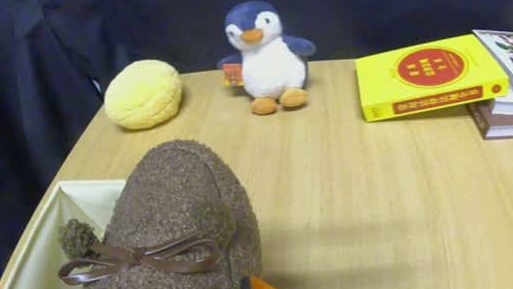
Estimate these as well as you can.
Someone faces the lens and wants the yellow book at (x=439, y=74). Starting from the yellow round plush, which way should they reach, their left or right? left
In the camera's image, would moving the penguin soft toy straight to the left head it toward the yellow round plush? yes
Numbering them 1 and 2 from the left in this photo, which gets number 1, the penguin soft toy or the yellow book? the penguin soft toy
